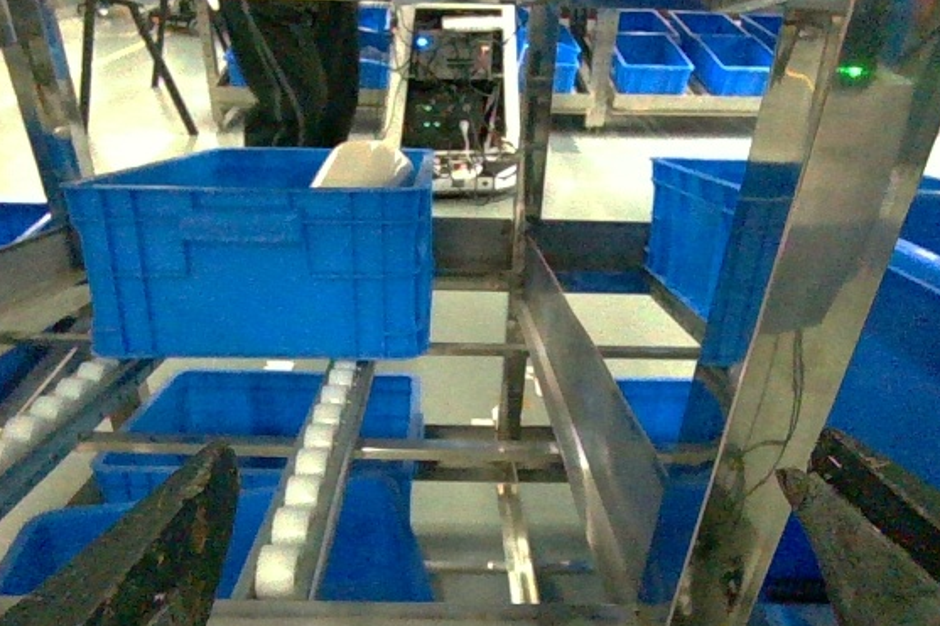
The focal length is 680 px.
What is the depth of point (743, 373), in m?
0.242
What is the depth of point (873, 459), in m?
0.088
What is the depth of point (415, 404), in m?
1.119
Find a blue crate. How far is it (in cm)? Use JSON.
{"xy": [218, 257], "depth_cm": 60.0}
